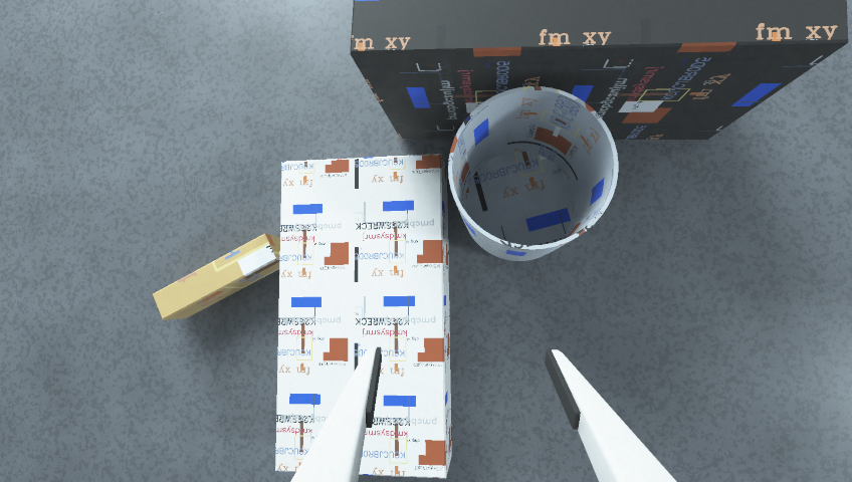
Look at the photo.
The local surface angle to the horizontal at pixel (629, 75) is 90 deg.
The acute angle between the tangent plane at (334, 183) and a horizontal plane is 0 deg.
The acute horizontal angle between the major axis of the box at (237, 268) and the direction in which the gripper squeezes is 28 deg.
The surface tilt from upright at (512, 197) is 90 deg.
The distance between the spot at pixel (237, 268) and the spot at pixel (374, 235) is 3 inches.
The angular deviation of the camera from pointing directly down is 10 deg.
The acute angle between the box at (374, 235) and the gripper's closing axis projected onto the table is 89 deg.
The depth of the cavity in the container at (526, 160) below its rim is 3 inches.
